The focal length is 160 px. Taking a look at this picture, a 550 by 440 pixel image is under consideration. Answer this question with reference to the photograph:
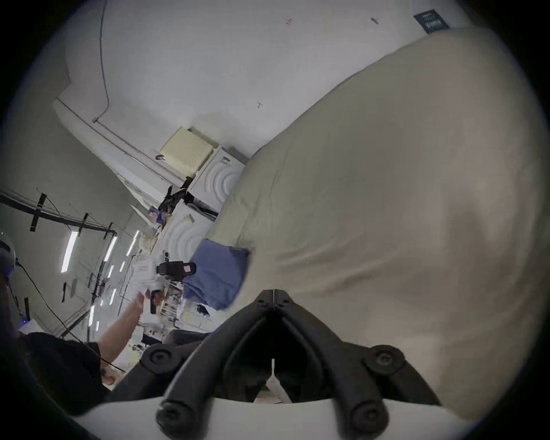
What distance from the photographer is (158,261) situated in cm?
39.8

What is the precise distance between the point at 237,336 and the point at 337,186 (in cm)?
25.5

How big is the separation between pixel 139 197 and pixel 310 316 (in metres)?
4.022

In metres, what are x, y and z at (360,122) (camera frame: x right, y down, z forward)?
(0.192, -0.221, 0.291)

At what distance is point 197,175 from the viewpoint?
4.213 feet

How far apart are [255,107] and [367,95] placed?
965 millimetres

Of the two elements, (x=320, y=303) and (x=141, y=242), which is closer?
(x=320, y=303)

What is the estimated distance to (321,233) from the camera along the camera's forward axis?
233 mm

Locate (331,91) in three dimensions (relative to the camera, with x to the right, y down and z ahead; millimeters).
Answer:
(321, -739, 704)

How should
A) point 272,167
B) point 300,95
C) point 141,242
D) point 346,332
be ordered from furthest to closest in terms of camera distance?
point 141,242 → point 300,95 → point 272,167 → point 346,332

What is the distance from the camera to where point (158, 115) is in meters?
1.354

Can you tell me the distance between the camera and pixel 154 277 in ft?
1.216

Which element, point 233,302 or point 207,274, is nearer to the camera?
point 233,302

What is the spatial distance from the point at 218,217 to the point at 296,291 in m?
1.000

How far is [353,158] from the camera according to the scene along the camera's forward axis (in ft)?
0.835

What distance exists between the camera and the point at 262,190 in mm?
568

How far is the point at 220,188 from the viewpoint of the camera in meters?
1.384

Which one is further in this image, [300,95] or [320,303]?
[300,95]

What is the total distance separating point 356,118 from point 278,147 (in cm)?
54.1

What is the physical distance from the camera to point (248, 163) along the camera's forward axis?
1.406 m

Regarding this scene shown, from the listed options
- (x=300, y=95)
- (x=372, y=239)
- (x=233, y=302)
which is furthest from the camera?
(x=300, y=95)

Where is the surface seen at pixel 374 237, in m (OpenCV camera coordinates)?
(0.111, 0.019, 0.160)

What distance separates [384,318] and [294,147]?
58.9cm
